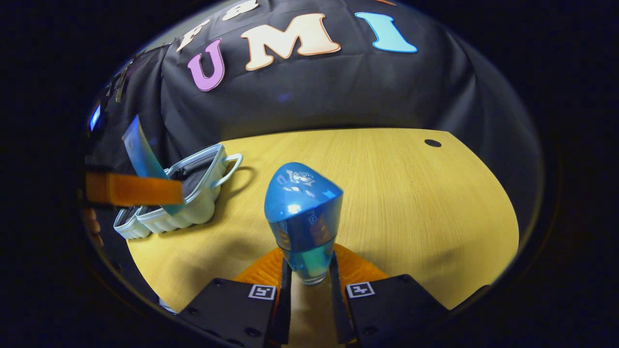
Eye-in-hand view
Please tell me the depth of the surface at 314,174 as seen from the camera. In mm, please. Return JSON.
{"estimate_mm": 80}
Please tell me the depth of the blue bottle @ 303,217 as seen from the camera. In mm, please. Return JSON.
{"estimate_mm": 64}
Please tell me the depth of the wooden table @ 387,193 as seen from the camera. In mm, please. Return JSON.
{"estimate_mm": 252}
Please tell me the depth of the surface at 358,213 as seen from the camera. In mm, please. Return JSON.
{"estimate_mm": 231}
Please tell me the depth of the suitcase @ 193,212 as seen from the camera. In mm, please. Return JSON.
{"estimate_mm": 222}
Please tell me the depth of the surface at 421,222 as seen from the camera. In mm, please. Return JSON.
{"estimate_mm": 185}
